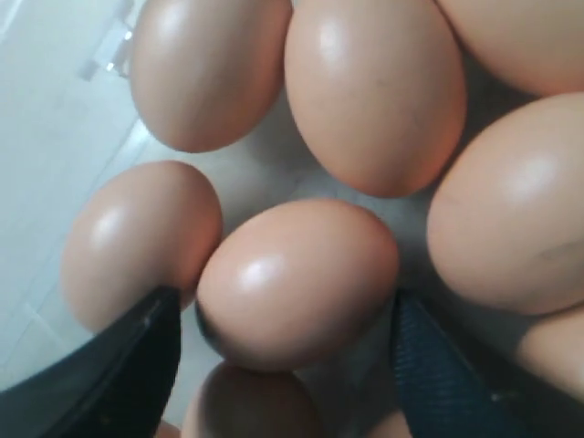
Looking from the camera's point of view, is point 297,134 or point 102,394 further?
point 297,134

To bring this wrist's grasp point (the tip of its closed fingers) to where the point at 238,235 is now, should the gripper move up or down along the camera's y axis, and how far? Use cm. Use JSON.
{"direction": "up", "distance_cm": 2.3}

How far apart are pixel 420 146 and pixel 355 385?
8.7cm

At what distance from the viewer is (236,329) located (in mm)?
104

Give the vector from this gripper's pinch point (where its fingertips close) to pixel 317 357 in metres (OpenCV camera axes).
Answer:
(0.007, 0.005, -0.014)

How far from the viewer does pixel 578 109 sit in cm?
8.7

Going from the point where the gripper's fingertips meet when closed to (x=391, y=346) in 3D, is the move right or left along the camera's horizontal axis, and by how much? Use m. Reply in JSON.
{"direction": "right", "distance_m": 0.027}

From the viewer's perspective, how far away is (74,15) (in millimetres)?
184

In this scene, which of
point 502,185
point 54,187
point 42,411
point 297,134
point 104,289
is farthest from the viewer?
point 54,187

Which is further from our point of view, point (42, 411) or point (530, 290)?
point (530, 290)

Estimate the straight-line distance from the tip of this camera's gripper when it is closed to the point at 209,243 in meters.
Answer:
0.030

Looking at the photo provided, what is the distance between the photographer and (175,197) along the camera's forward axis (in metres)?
0.118

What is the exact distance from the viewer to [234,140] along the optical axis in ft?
0.416

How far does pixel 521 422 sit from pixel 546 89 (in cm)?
7.1

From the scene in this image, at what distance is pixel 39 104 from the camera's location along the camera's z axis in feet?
0.629

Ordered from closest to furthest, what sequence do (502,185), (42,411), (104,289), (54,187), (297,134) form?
(42,411), (502,185), (104,289), (297,134), (54,187)

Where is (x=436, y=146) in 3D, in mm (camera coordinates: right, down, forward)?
(34, -12, 105)

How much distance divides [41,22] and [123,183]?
4.56 inches

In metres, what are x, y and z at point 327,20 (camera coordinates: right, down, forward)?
(0.008, -0.041, 0.103)

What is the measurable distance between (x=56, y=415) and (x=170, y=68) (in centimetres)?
8.1

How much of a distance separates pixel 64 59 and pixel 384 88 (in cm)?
14.7

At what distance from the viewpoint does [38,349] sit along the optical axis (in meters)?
0.194

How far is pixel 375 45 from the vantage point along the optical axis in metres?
0.097

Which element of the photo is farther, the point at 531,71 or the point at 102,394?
the point at 531,71

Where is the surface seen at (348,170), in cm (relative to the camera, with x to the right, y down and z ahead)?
(1.4, -0.7, 10.9)

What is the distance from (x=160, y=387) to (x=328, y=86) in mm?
78

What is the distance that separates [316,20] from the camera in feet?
0.343
